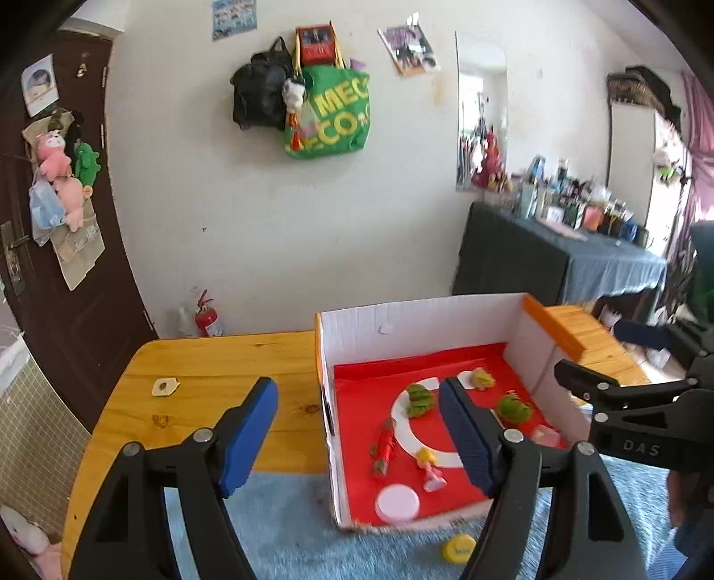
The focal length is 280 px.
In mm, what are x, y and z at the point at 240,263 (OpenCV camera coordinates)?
(-568, -223, 1236)

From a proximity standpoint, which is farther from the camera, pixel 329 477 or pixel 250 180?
pixel 250 180

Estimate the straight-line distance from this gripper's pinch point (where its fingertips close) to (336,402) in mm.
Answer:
211

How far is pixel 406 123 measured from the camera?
3.239ft

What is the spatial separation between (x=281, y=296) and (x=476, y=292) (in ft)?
3.24

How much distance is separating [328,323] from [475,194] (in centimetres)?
125.4

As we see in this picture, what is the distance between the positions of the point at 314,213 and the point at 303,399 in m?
1.00

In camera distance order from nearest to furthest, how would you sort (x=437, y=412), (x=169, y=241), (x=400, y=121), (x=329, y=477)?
(x=329, y=477), (x=437, y=412), (x=400, y=121), (x=169, y=241)

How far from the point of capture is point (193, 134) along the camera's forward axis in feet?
2.81

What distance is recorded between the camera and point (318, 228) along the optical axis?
1.21 m

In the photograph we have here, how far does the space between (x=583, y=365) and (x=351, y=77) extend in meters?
1.15

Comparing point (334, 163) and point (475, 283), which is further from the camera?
point (475, 283)

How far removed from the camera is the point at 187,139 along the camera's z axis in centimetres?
86.4

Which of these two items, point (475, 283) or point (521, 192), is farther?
point (475, 283)

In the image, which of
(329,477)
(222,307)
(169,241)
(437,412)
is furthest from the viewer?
(222,307)

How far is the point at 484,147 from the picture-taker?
107.8 cm

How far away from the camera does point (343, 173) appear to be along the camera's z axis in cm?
108.4

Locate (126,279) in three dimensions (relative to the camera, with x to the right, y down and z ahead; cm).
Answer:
(-125.1, -16.6, 108.9)

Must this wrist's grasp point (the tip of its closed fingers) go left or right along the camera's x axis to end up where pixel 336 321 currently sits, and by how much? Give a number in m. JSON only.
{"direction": "left", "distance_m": 0.024}

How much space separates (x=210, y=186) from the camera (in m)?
1.01

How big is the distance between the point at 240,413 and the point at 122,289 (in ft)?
5.05

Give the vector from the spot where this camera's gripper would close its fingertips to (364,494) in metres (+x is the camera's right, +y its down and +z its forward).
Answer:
(0.007, 0.145, 0.092)

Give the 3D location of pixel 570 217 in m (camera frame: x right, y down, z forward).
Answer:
(1.063, -0.459, 1.001)

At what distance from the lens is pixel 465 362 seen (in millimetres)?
369

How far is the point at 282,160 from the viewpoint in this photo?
1.01 m

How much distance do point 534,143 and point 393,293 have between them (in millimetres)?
1194

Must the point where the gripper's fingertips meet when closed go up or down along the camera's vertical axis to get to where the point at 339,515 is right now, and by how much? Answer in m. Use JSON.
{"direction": "down", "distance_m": 0.127}
